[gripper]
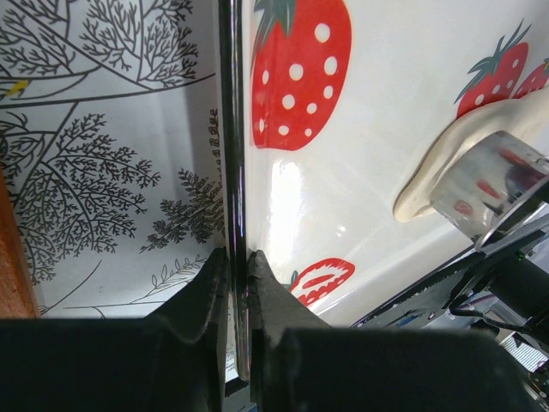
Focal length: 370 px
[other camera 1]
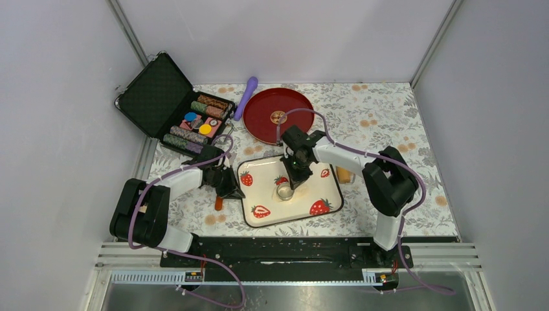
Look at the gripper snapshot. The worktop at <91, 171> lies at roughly 4 inches from the camera.
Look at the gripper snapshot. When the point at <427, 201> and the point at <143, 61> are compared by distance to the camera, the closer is the point at <143, 61>.
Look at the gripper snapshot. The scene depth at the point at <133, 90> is 3 inches.
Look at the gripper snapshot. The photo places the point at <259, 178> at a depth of 5 inches.
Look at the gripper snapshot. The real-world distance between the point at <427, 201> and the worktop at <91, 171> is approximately 8 inches.
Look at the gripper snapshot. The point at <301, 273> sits 8 inches from the camera.
